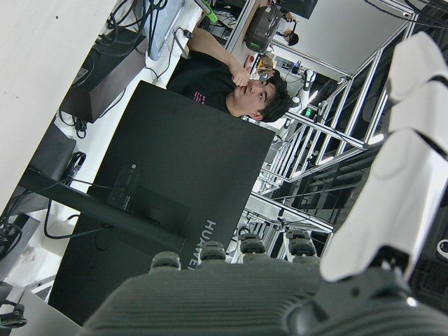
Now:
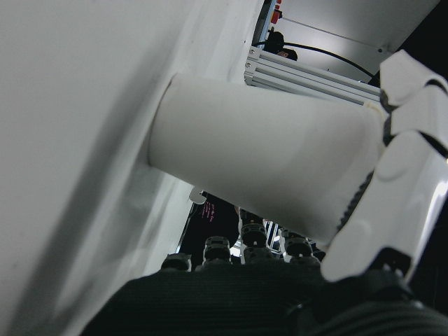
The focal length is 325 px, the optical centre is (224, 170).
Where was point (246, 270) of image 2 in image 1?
on the gripper
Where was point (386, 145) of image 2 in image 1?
on the gripper
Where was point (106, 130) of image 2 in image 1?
out of view
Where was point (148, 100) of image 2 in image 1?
out of view
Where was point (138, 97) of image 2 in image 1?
out of view
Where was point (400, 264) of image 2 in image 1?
on the gripper
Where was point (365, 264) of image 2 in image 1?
on the gripper
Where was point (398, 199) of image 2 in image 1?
moved
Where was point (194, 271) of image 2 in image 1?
on the gripper
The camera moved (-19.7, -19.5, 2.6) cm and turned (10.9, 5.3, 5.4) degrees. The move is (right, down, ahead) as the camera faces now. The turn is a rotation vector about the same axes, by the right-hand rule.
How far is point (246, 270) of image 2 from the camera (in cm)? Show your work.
Same point in image 1: it moves with the camera, so can't triangulate
Estimated depth ≈ 9.3 cm
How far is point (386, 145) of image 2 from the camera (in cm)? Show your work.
Same point in image 1: it moves with the camera, so can't triangulate
Estimated depth ≈ 8.5 cm
